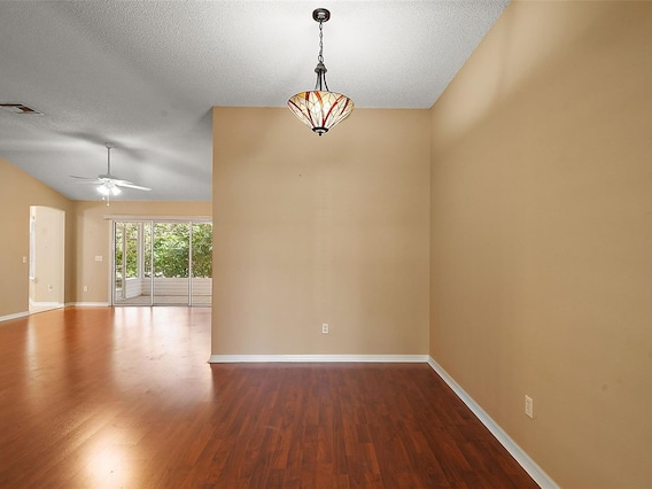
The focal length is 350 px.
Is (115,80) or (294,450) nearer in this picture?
(294,450)

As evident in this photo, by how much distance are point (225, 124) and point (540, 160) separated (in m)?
3.40

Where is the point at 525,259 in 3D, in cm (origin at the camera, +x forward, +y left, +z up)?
(218, -125, -10)

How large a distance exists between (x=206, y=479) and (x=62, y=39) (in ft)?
11.3

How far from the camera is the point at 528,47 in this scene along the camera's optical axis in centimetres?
219

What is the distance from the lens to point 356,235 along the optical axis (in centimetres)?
419

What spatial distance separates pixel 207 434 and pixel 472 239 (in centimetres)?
259

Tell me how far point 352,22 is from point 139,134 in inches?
148

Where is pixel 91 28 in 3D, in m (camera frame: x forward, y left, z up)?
(2.67, 1.81, 1.67)

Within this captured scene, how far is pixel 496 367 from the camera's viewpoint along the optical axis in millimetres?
2531

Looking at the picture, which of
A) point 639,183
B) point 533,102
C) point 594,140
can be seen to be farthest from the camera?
point 533,102

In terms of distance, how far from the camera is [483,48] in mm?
2809

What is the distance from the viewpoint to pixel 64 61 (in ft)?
10.2

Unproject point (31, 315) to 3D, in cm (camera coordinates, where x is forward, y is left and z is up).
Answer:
(691, 586, -141)

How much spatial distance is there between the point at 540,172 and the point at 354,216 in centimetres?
234

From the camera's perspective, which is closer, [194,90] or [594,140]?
[594,140]

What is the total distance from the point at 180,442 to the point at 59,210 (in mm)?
7676

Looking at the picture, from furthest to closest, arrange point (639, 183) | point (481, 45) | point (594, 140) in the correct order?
point (481, 45) → point (594, 140) → point (639, 183)

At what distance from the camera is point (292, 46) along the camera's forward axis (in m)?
2.90

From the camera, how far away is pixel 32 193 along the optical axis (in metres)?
6.94

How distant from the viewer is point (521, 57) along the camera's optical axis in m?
2.26

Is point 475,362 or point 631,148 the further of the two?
point 475,362

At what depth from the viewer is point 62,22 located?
261 centimetres
